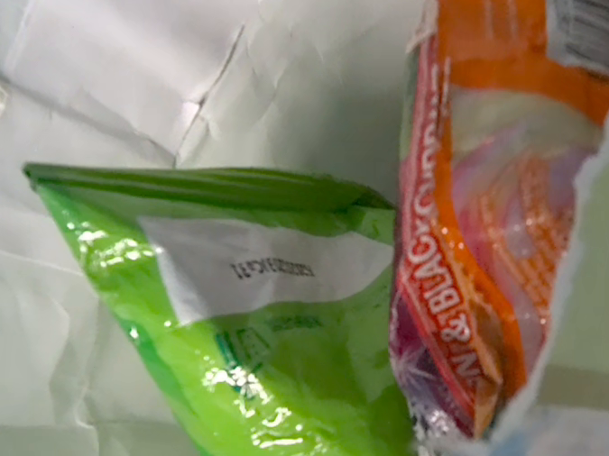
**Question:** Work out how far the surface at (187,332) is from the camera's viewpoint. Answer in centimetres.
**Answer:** 16.2 centimetres.

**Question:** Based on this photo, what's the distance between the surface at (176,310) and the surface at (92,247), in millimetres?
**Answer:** 26 millimetres.

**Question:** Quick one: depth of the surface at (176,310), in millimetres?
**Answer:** 164 millimetres.

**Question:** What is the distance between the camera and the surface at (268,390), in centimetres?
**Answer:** 15.6 centimetres.

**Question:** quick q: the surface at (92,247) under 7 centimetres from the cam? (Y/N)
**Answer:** N.

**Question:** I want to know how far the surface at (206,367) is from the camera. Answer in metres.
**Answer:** 0.161 metres.

